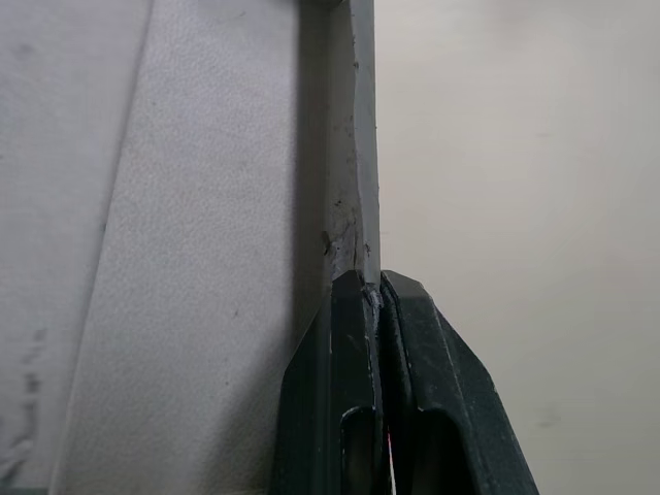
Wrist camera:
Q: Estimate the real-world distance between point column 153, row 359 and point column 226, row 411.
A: 19 mm
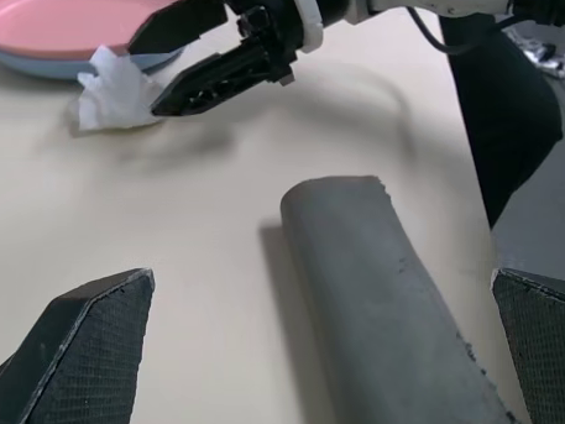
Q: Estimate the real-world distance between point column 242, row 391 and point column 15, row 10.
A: 433 mm
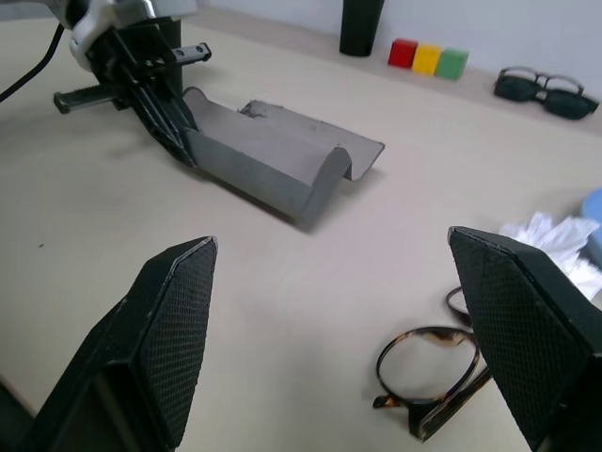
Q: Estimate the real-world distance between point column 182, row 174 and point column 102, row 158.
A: 73 mm
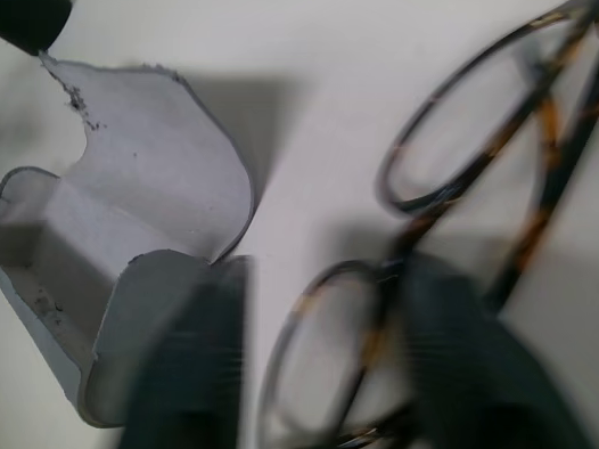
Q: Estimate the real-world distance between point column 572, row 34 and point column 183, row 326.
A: 118 mm
